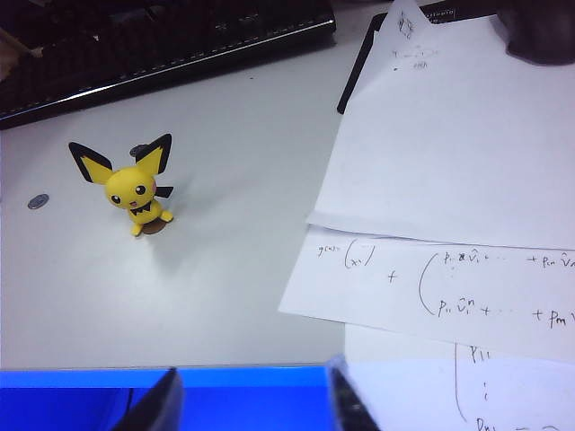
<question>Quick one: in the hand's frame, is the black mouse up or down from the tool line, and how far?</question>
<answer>4 cm up</answer>
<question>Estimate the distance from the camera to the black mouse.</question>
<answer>33 cm</answer>
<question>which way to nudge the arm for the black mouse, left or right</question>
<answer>right</answer>
